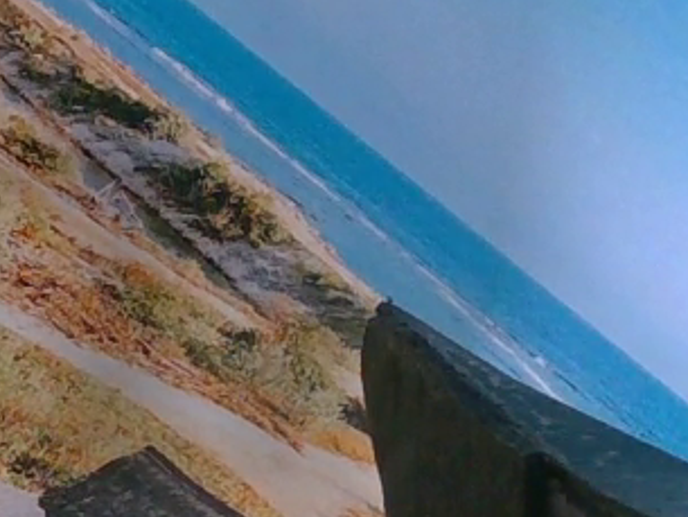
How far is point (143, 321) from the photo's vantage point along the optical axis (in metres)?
0.163

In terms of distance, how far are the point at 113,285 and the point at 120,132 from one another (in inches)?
1.02

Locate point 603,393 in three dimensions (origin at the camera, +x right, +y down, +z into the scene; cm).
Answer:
(4.9, 2.6, 20.8)

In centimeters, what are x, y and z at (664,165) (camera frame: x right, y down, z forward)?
(5.7, -1.8, 19.4)

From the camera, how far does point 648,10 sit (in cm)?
18.1

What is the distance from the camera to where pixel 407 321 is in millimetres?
137

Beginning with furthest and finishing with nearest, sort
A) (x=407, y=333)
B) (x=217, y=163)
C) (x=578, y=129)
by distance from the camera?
(x=578, y=129), (x=217, y=163), (x=407, y=333)

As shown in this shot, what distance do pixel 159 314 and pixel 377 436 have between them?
0.044 metres

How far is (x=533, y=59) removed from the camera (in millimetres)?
175

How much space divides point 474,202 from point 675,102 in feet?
0.137

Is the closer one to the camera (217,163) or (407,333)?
(407,333)

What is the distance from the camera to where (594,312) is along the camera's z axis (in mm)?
199

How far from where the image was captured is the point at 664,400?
0.214 metres

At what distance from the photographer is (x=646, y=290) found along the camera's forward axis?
0.202 metres

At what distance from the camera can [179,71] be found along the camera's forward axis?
0.150 m

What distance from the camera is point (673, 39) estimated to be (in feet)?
0.607

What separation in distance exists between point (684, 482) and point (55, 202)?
99mm

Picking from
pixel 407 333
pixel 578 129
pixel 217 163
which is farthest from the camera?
pixel 578 129

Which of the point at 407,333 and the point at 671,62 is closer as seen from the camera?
the point at 407,333

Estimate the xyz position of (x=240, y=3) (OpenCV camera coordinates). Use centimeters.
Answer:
(-1.6, -4.0, 15.1)

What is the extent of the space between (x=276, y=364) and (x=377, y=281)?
0.023 metres

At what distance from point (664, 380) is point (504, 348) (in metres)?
0.038
